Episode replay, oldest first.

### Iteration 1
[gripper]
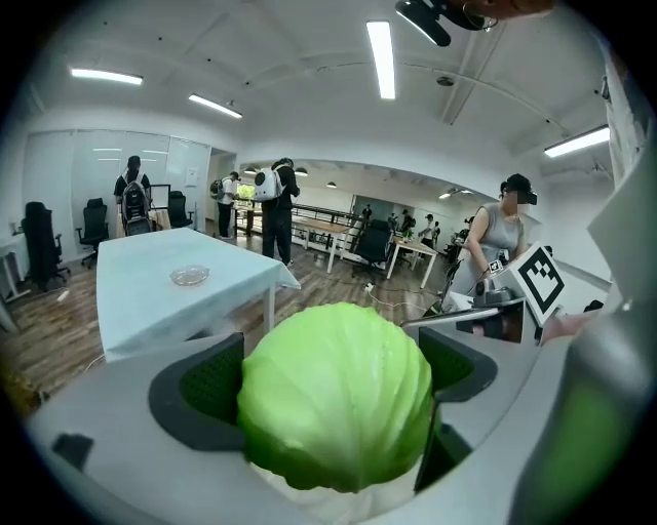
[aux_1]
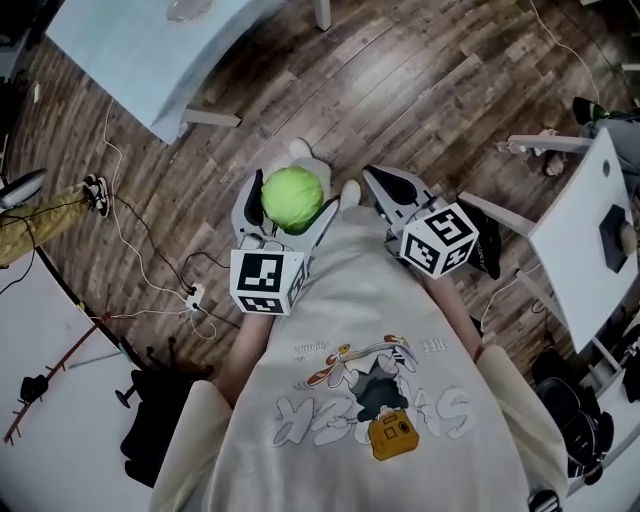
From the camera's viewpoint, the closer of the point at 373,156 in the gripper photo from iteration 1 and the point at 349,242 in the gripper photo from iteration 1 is the point at 373,156 in the gripper photo from iteration 1.

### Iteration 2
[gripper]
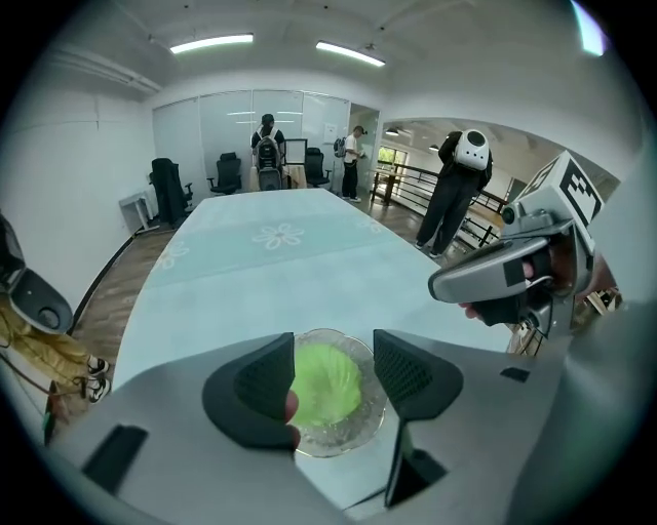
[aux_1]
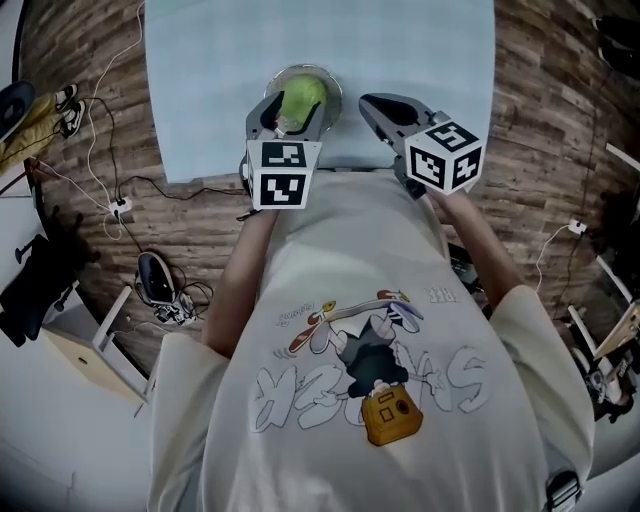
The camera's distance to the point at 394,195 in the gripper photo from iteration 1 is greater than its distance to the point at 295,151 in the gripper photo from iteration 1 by 0.87m.
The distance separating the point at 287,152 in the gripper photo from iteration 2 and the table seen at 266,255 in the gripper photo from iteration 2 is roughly 2.72m.
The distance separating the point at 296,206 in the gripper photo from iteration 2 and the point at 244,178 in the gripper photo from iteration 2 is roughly 3.26m.
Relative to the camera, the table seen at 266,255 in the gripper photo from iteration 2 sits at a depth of 0.40m.
